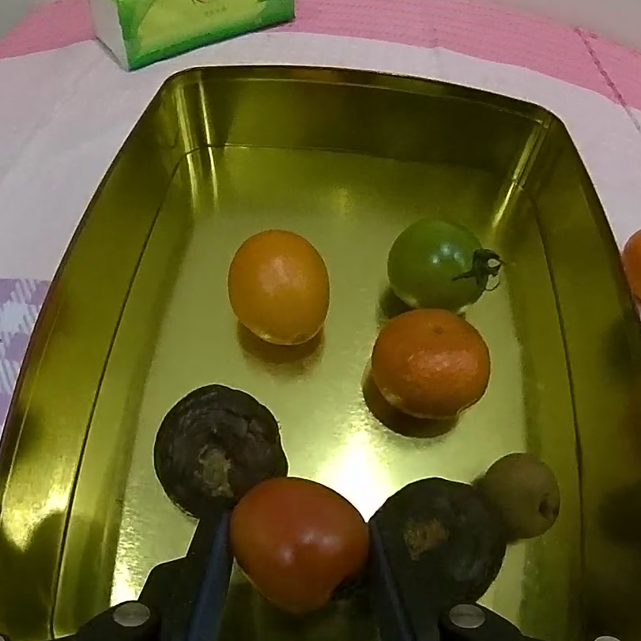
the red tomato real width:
0.029 metres
